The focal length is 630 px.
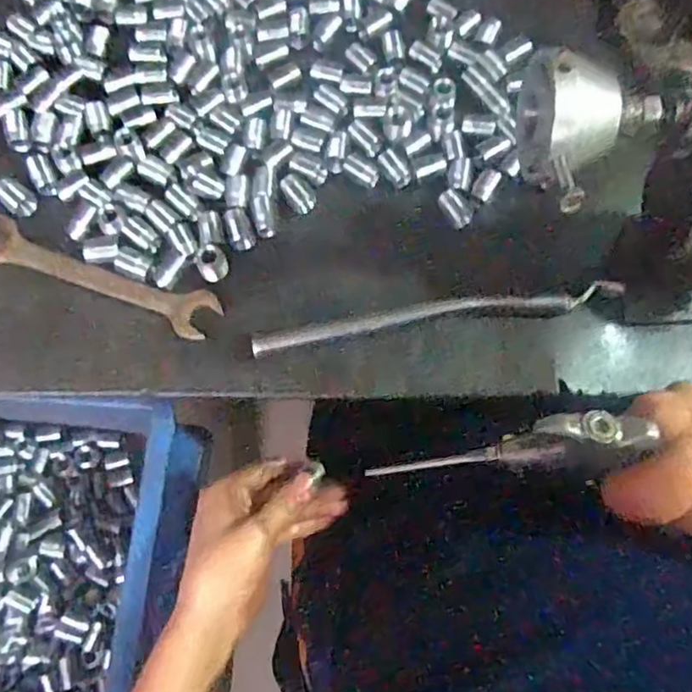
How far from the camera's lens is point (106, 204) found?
41.5 centimetres

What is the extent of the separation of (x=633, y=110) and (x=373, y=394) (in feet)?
0.718

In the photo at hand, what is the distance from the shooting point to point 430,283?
1.364 feet

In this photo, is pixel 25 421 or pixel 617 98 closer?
pixel 617 98

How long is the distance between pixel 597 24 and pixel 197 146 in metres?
0.308

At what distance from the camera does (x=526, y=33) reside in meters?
0.463

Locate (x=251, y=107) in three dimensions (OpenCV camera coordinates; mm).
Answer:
(-66, -168, 439)

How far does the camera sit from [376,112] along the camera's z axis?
0.438m

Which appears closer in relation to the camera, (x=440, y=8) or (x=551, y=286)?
(x=551, y=286)

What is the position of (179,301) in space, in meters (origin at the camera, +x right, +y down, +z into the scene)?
(-0.108, -0.029, 0.406)

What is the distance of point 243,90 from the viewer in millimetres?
444

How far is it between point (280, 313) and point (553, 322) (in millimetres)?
176

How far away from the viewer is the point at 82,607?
1.725 feet

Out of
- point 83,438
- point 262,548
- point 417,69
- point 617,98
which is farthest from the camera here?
point 83,438

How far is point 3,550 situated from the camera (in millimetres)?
547

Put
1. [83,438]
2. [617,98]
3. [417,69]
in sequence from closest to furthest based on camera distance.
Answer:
1. [617,98]
2. [417,69]
3. [83,438]

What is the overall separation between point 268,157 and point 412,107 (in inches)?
4.20

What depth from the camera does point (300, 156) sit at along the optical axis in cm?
42.9

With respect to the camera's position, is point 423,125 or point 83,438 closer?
point 423,125

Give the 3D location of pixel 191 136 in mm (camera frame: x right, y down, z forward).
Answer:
(-107, -145, 433)

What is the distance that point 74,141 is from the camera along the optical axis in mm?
431

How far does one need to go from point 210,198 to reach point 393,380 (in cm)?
17.2

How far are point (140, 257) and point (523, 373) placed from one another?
0.259 meters
